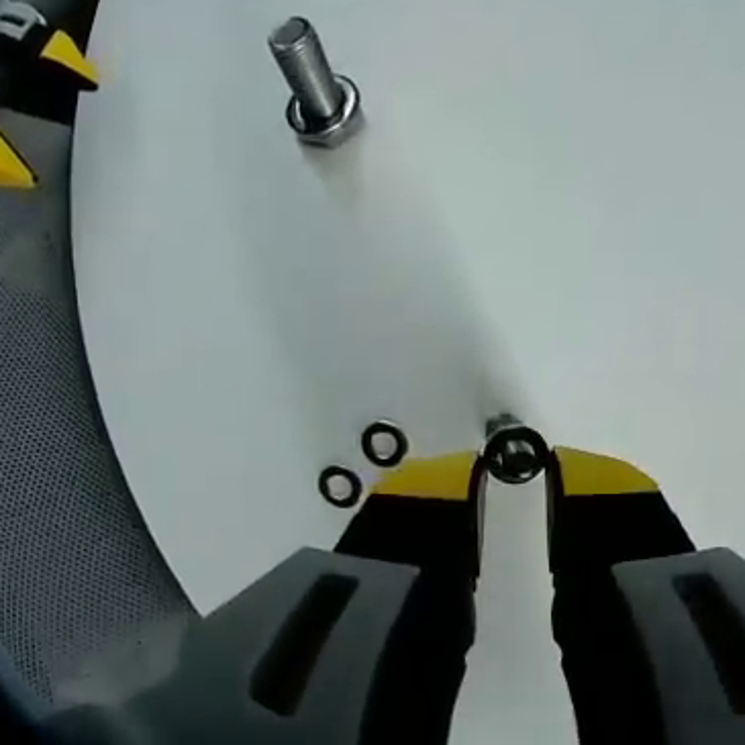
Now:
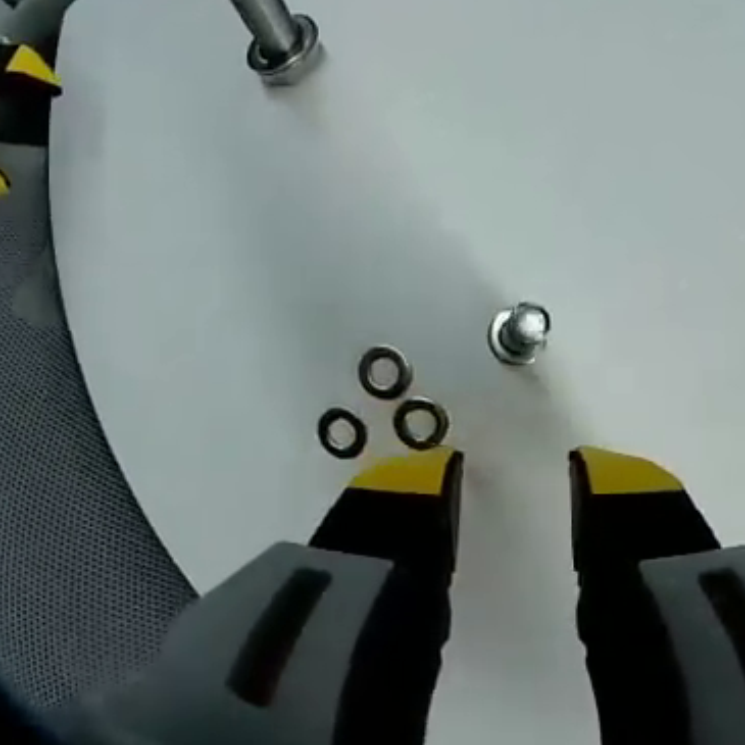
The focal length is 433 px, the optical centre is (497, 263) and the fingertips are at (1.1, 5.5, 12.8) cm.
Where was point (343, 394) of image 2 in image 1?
[343, 458]
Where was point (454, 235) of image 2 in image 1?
[474, 316]
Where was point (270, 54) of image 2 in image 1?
[311, 116]
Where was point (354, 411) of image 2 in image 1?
[352, 472]
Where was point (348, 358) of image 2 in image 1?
[352, 422]
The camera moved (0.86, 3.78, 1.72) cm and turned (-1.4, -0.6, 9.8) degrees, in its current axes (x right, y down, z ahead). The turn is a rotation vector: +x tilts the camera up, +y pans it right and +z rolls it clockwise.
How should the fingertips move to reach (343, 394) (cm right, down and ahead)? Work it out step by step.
Match in image 1: (343, 458)
Lens distortion: too large to triangulate
Depth ≈ 14.5 cm
Right of the camera ≈ -5.6 cm
Down from the camera ≈ 4.8 cm
Offset = (right, down, depth) - fingertips = (-5.6, 4.8, 14.5) - (1.1, 5.5, 12.8) = (-6.7, -0.7, 1.7) cm
Would closing now pinch that exact spot? no
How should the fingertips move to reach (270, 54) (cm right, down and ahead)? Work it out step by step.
Match in image 1: (311, 116)
Lens distortion: too large to triangulate
Depth ≈ 16.0 cm
Right of the camera ≈ -10.4 cm
Down from the camera ≈ -9.5 cm
Offset = (right, down, depth) - fingertips = (-10.4, -9.5, 16.0) - (1.1, 5.5, 12.8) = (-11.5, -15.0, 3.2) cm
Would closing now pinch that exact spot? no
